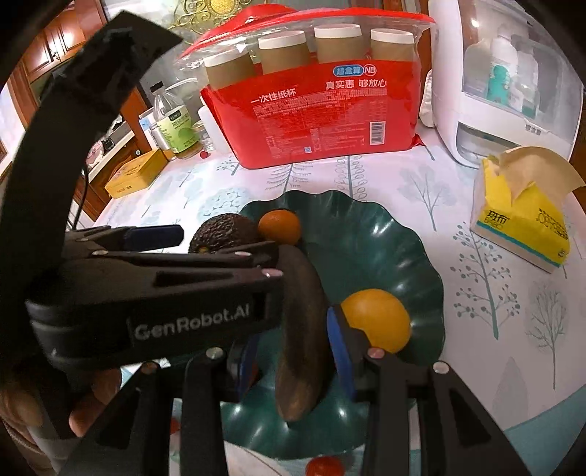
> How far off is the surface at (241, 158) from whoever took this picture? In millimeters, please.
Approximately 315 millimeters.
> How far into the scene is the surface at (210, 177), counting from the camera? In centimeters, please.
The surface at (210, 177) sits about 35.1 centimeters away.
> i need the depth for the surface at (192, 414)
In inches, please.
It's 1.8 inches away.
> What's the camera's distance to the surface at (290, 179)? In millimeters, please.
I'd say 293 millimeters.
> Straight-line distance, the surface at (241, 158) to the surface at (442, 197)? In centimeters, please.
Close to 28.6 centimeters.
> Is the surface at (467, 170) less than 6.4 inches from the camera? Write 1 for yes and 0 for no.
0
